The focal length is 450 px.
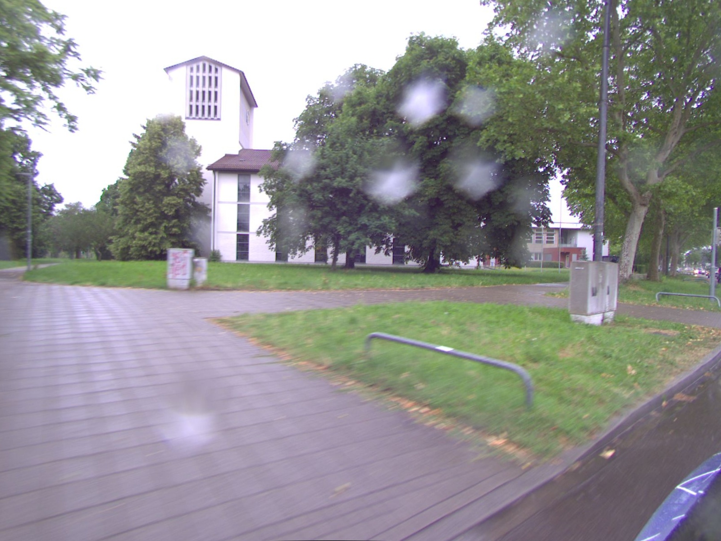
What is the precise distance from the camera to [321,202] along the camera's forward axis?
67.0ft

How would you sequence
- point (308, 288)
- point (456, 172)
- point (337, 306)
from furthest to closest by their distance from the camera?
point (456, 172), point (308, 288), point (337, 306)

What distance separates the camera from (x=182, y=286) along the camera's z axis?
12298 mm

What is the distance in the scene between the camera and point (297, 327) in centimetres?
691

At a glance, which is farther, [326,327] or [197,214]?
[197,214]

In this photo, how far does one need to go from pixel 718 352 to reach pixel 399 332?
5381mm

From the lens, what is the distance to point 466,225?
82.2 ft

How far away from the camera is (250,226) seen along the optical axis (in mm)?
45768

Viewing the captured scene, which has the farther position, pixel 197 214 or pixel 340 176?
pixel 197 214

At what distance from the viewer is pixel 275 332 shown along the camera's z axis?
640cm

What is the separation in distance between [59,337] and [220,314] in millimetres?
2687

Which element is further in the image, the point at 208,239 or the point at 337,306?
the point at 208,239

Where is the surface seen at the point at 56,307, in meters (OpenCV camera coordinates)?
(-5.27, 0.61, 7.43)

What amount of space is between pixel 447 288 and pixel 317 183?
7.69 metres

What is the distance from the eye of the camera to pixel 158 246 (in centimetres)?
4354

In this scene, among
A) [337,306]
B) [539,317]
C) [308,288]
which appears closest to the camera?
[539,317]

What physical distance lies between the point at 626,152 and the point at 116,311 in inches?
816

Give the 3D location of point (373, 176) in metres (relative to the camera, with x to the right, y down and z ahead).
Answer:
(0.57, -4.15, 20.49)

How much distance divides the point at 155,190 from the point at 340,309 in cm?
4211

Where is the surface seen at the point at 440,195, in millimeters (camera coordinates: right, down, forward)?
(4397, -3946, 24915)

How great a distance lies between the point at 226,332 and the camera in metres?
6.51

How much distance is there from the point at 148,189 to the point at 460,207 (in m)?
34.5

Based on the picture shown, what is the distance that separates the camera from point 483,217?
90.6ft
